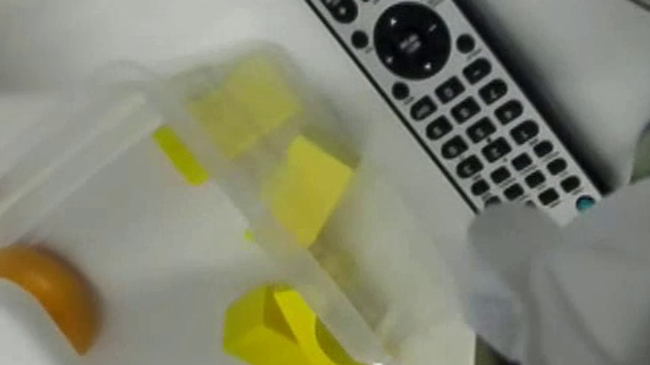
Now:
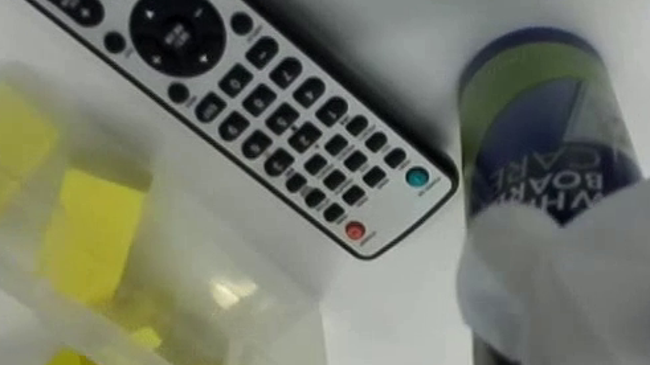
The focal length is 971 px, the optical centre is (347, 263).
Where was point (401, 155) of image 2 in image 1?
[576, 182]
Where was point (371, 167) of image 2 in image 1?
[547, 187]
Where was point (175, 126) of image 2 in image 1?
[390, 119]
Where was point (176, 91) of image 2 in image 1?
[399, 89]
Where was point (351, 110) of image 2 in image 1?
[541, 134]
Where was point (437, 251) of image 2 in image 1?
hidden
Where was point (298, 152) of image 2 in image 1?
[488, 162]
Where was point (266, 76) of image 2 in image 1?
[476, 91]
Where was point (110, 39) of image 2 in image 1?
[357, 36]
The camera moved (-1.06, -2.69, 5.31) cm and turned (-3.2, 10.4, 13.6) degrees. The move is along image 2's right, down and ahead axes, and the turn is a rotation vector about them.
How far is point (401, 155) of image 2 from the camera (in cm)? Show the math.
Match in image 1: (576, 182)
Lens distortion: small
Corrected for the turn = (576, 182) rotated by (3.2, -10.4, -13.6) degrees = (367, 100)
Shift in y = 100 − 155 = -55 px
Pixels from centre = 100 − 263 = -163 px
Depth = (focal length × move down − pixels from centre × move ahead) / shift = (971 × (-2.69) − (-163) × 5.31) / (-55) = (-2611.99 − (-865.53)) / (-55) = -1746.46 / (-55) = 31.8 cm
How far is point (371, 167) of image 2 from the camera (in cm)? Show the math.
Match in image 1: (547, 187)
Lens distortion: small
Corrected for the turn = (547, 187) rotated by (3.2, -10.4, -13.6) degrees = (341, 111)
Shift in y = 111 − 167 = -56 px
Pixels from centre = 111 − 263 = -152 px
Depth = (focal length × move down − pixels from centre × move ahead) / shift = (971 × (-2.69) − (-152) × 5.31) / (-56) = (-2611.99 − (-807.12)) / (-56) = -1804.87 / (-56) = 32.2 cm
